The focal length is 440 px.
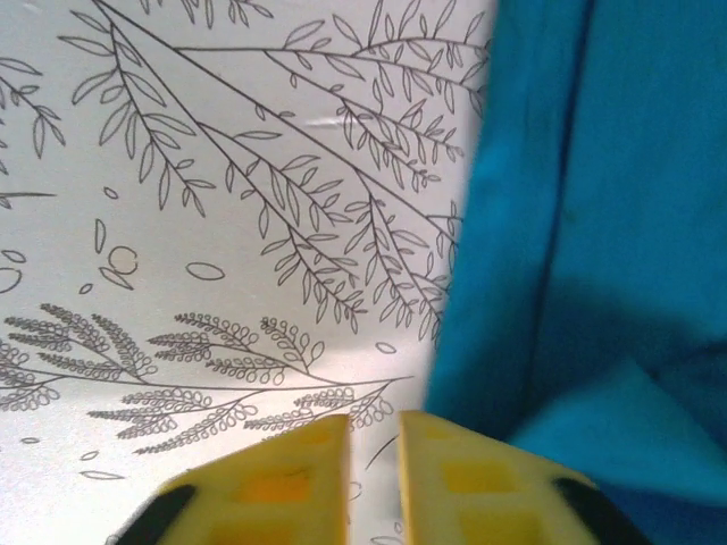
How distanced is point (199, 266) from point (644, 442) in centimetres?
12.0

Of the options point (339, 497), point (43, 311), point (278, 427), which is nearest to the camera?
point (339, 497)

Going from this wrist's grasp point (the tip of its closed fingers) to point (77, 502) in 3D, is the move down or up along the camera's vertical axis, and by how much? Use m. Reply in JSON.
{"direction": "down", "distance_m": 0.021}

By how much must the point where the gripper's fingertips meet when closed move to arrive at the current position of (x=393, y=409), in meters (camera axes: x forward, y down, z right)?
(0.025, 0.002, 0.005)

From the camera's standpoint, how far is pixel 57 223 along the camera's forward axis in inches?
3.45

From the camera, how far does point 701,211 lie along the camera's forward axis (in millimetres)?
112

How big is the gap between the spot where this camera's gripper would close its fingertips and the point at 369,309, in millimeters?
30

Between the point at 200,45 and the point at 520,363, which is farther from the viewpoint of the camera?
the point at 520,363

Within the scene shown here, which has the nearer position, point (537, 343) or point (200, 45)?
point (200, 45)

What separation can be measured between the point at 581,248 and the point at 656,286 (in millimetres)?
25

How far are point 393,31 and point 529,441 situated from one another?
0.104 meters

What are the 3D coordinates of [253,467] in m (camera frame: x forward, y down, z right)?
(0.071, 0.031, -0.018)

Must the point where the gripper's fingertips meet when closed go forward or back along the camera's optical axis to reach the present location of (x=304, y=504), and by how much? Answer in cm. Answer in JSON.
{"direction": "back", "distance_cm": 3.4}

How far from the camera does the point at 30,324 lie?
0.301 feet

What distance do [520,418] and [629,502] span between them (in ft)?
0.132

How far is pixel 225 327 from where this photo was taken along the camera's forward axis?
102mm

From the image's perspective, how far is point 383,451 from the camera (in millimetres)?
122

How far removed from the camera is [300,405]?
0.112 m

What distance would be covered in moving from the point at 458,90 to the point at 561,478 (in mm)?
80

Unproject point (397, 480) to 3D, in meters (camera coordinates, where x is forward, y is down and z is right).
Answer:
(0.126, 0.059, 0.008)

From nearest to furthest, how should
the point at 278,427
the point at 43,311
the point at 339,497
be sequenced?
the point at 339,497 < the point at 43,311 < the point at 278,427

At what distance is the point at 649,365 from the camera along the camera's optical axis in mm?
119

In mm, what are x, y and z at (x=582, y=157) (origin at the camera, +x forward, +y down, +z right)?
(106, -28, 52)

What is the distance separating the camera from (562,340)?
114mm

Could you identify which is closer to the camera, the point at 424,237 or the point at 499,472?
the point at 499,472

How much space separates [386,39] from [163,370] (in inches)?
3.48

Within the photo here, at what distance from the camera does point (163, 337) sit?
99 mm
